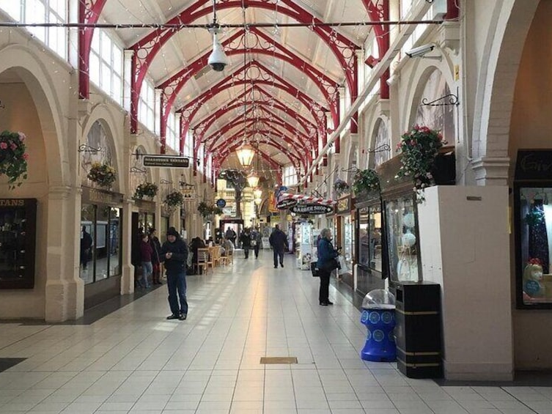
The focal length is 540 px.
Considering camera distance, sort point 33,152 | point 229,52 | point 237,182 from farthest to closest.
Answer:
1. point 237,182
2. point 229,52
3. point 33,152

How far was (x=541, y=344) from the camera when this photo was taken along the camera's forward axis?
586 cm

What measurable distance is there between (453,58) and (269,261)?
61.8 ft

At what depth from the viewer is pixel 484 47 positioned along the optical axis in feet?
18.8

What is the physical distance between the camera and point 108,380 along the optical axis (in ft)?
17.5

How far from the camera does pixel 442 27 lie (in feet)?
20.7

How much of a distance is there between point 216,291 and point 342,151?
22.0 ft

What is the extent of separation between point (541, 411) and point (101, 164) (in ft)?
27.8

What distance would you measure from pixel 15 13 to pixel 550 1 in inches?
273

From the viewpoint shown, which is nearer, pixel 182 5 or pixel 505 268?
pixel 505 268

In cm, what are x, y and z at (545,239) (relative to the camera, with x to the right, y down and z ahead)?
(303, 36, 602)

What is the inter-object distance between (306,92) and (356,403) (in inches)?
725

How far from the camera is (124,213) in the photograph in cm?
1278

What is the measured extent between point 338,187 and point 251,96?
40.5 ft

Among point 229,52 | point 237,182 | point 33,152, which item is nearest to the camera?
point 33,152

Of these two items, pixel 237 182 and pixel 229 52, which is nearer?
pixel 229 52

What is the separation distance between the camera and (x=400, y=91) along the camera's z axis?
9558 millimetres

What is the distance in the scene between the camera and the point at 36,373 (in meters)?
5.63

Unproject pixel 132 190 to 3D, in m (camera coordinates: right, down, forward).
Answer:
(-3.71, -0.44, 13.86)

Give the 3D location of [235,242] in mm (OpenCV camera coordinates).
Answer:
(-3153, 2809, 41913)

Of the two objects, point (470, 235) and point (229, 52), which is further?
point (229, 52)

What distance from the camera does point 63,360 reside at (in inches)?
245

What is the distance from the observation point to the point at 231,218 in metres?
40.7
